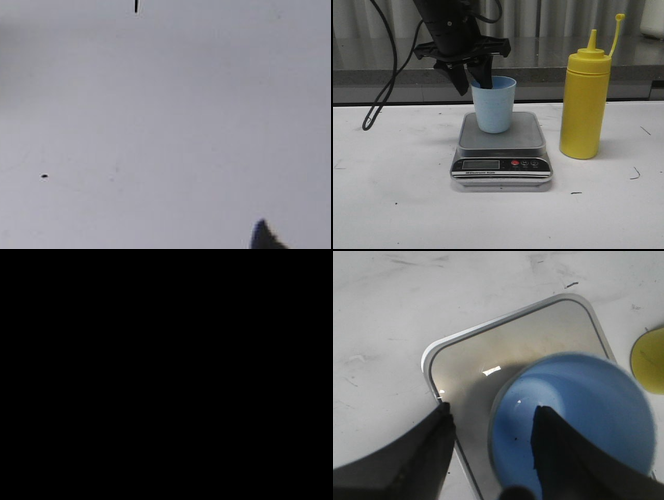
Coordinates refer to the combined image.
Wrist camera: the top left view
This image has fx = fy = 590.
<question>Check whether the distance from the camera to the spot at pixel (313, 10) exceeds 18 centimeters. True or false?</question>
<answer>True.</answer>
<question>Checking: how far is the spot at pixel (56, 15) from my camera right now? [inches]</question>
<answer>About 15.0 inches.</answer>
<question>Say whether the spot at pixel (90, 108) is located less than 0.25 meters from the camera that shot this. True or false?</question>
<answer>False.</answer>
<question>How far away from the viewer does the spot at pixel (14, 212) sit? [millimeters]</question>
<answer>About 321 millimeters.</answer>
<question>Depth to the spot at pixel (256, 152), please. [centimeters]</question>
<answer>About 35.9 centimeters.</answer>
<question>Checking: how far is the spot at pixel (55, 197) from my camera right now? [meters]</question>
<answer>About 0.328 meters.</answer>
